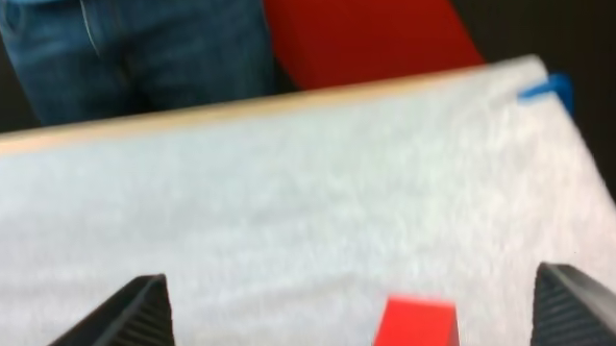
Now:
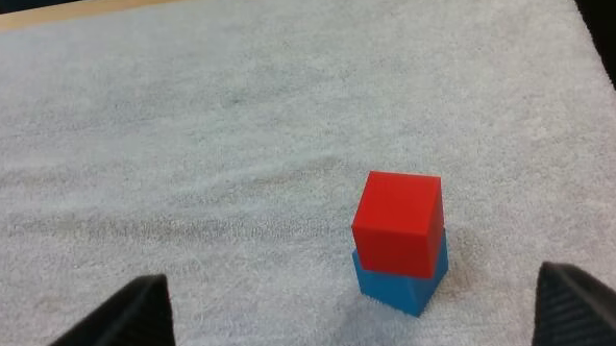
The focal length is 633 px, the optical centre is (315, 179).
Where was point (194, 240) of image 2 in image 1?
out of view
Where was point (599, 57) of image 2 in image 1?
[603, 183]
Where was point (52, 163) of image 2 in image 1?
[84, 274]
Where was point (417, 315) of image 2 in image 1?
out of view
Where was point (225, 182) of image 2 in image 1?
[248, 297]
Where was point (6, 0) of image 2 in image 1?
[47, 118]
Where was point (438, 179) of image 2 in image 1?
[453, 306]
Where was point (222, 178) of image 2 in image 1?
[245, 292]
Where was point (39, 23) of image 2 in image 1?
[77, 141]
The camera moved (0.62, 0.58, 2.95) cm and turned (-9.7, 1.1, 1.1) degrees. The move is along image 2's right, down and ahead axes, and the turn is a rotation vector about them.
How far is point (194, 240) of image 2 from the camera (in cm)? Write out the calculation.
In image 1: out of view, so can't triangulate
Depth ≈ 44.2 cm
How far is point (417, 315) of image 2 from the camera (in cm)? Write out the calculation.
In image 1: out of view, so can't triangulate
Depth ≈ 36.5 cm
